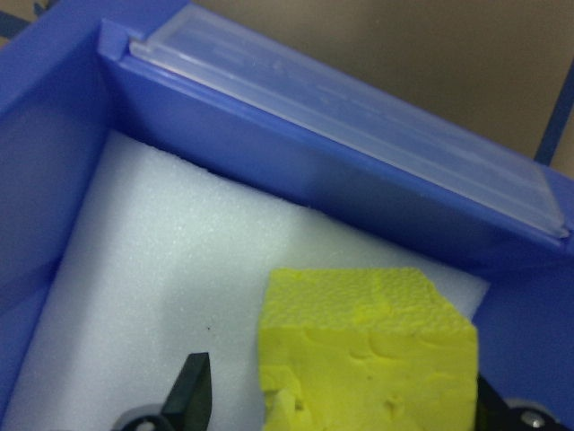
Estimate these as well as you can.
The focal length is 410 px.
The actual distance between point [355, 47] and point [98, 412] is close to twenty centimetres.
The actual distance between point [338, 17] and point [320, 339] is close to fifteen centimetres.
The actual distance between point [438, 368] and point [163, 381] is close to eleven centimetres.
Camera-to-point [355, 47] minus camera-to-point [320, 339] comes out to eight centimetres.
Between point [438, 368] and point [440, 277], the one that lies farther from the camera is point [440, 277].
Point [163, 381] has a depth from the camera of seventeen centimetres.
